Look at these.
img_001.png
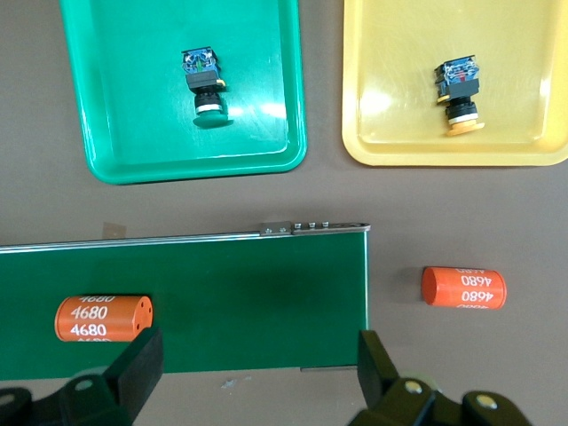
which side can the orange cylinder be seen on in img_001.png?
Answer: left
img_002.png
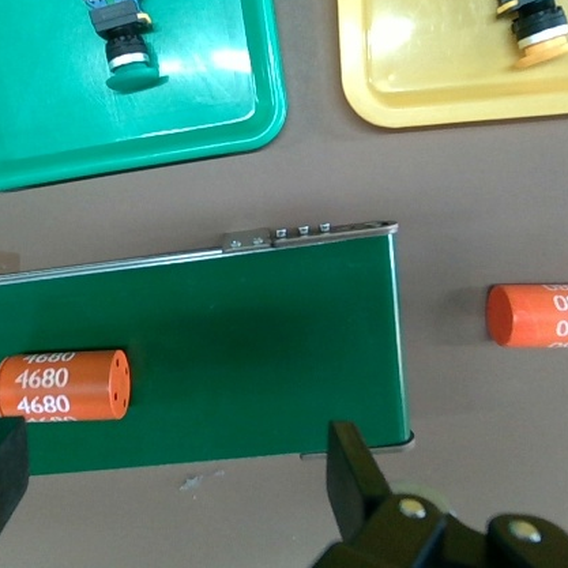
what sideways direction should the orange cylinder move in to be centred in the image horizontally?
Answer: right
